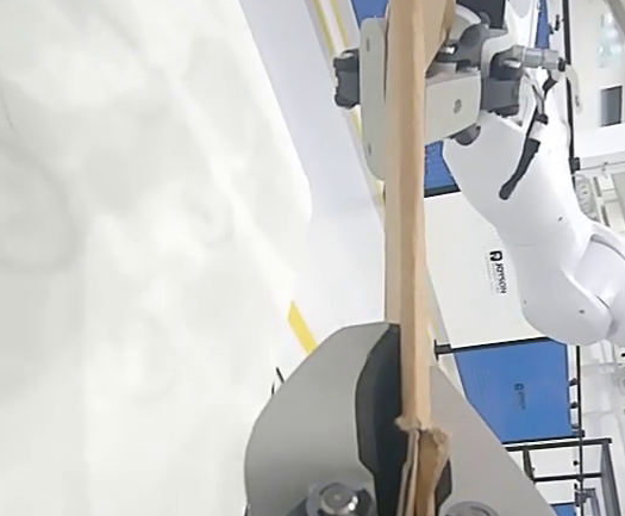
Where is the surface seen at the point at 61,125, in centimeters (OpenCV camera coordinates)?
(-13.1, -6.8, 34.0)

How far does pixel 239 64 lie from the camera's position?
57.8cm

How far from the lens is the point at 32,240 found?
0.998ft

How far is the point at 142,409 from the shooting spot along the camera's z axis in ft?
1.148

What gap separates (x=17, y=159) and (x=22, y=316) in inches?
3.00

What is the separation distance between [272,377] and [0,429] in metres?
0.281

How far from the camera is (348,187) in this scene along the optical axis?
294.8cm

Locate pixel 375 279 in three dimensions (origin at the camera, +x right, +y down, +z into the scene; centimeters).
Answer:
(34.1, 11.4, 315.1)

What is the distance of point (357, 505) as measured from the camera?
0.084 meters

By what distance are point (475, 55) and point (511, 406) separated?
152.67 inches

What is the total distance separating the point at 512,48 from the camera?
28.0cm

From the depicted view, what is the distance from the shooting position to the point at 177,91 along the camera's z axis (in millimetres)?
463

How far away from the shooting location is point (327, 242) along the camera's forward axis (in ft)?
8.350

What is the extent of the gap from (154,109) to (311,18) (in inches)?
107.65

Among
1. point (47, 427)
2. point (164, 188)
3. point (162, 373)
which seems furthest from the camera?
point (164, 188)

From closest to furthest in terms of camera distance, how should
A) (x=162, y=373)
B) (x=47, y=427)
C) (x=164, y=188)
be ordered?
(x=47, y=427) < (x=162, y=373) < (x=164, y=188)

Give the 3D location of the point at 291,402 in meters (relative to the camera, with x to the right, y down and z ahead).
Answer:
(-0.004, 0.027, 0.108)

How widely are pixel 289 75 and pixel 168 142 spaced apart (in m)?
2.196

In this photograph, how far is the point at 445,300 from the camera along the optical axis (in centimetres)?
422.9

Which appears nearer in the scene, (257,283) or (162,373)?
(162,373)

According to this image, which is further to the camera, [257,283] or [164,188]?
[257,283]

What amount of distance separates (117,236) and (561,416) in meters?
3.875
